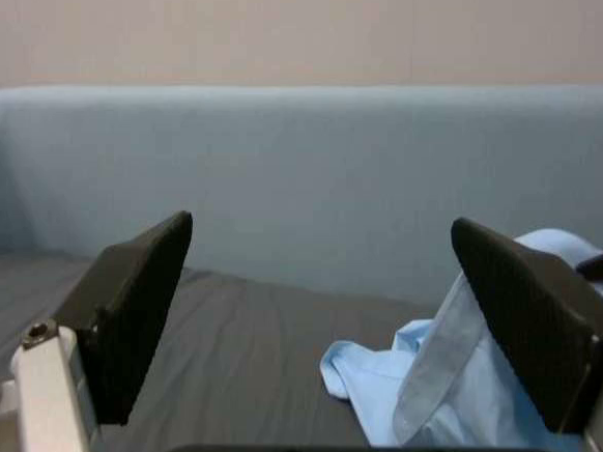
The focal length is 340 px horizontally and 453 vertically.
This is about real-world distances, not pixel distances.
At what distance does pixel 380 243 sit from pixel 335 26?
16.83 inches

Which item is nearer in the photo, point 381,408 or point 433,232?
point 381,408

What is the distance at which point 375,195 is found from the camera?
31.24 inches

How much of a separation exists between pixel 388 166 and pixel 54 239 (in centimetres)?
101.9

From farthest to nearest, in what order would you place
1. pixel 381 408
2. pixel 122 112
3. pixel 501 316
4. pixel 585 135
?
pixel 122 112
pixel 585 135
pixel 381 408
pixel 501 316

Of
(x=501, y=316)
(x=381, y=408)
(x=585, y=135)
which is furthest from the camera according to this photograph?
(x=585, y=135)

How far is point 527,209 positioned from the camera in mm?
733

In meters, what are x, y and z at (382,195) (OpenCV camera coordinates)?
(0.189, -0.053, 0.790)

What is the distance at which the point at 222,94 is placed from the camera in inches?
33.34

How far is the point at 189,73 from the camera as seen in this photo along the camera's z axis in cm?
96.6

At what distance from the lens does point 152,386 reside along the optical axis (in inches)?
18.17

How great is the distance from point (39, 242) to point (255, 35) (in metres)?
0.84

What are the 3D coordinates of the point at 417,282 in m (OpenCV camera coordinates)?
(0.274, 0.101, 0.804)

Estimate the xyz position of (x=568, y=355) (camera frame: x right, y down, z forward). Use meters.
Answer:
(0.064, 0.023, 0.081)

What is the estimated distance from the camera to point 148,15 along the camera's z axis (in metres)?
0.95

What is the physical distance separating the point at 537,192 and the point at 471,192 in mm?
129

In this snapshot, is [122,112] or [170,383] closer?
[170,383]

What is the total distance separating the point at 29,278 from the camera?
0.79m

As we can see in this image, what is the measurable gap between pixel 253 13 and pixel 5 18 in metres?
0.82

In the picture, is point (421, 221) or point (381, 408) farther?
point (421, 221)

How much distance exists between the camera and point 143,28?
96.4 centimetres

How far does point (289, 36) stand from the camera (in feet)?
2.91

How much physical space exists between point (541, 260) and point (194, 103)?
2.845 ft
